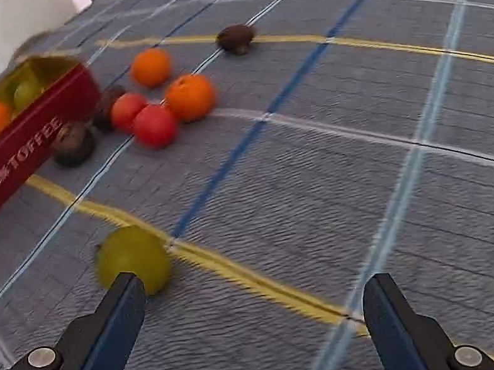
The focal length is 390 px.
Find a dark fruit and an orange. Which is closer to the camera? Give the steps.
Dark fruit: at (75, 141), depth: about 28.6 cm
Orange: at (152, 67), depth: about 32.9 cm
Comparison: 28.6 < 32.9
Closer: dark fruit
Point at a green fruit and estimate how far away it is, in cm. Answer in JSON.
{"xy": [131, 249], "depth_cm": 17.4}
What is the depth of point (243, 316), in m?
0.165
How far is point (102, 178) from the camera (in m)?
0.269
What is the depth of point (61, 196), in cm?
27.0
